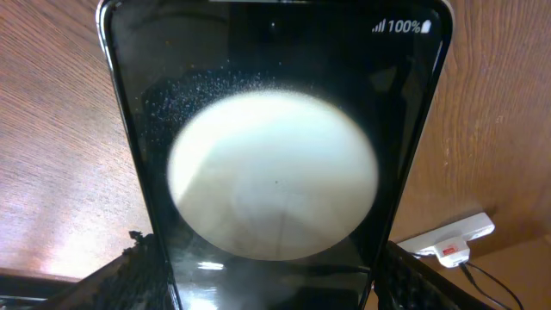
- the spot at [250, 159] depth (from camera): 74 mm
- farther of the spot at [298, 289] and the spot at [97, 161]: The spot at [97, 161]
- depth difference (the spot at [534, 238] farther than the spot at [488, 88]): 488 mm
